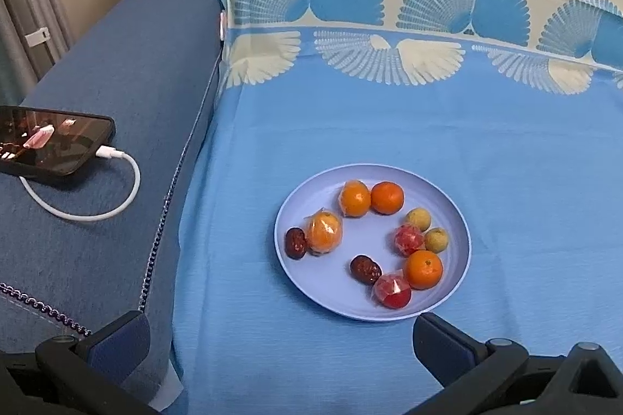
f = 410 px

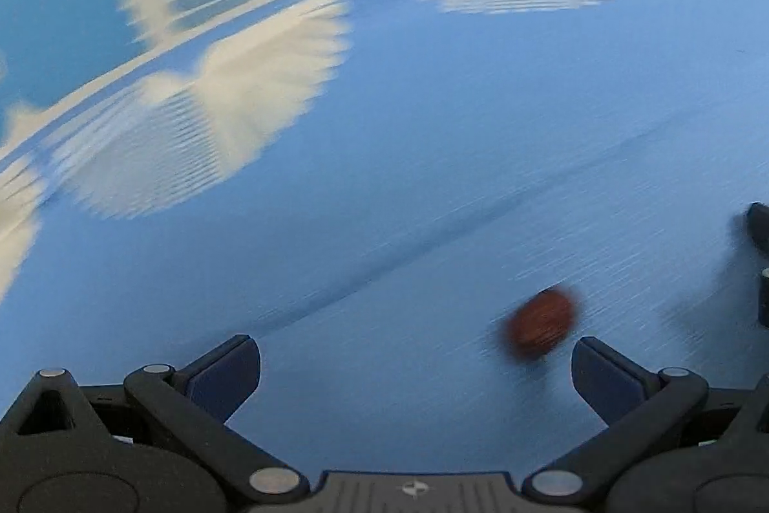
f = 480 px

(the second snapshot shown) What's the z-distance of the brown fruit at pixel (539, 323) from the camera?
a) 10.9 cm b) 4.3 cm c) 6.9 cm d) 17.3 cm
d)
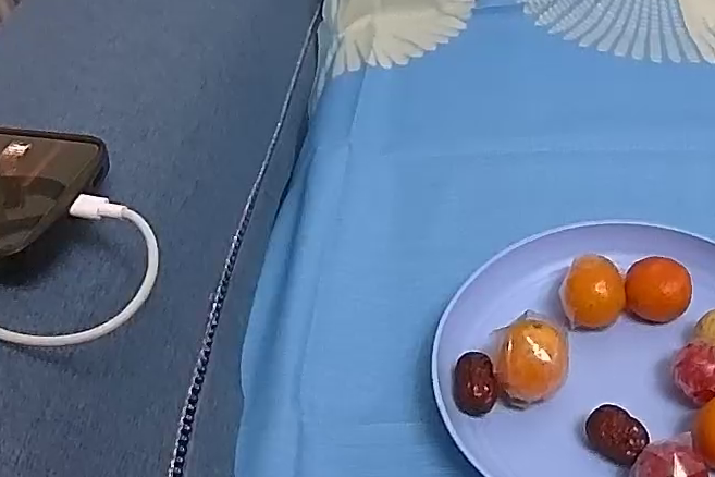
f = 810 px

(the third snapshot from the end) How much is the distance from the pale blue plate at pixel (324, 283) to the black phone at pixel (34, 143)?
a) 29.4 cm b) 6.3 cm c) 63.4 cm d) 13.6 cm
a)
